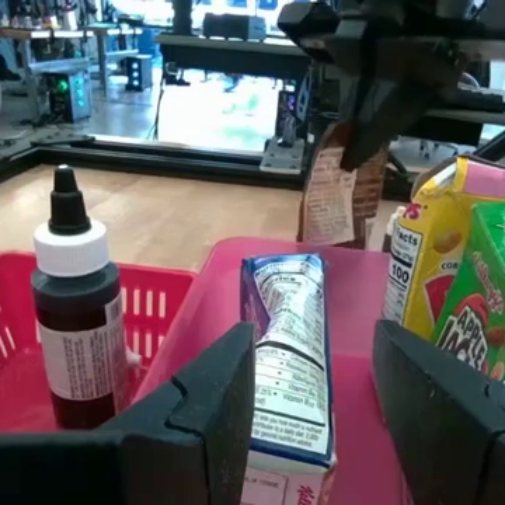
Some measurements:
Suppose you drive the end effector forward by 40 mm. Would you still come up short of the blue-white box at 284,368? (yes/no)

no

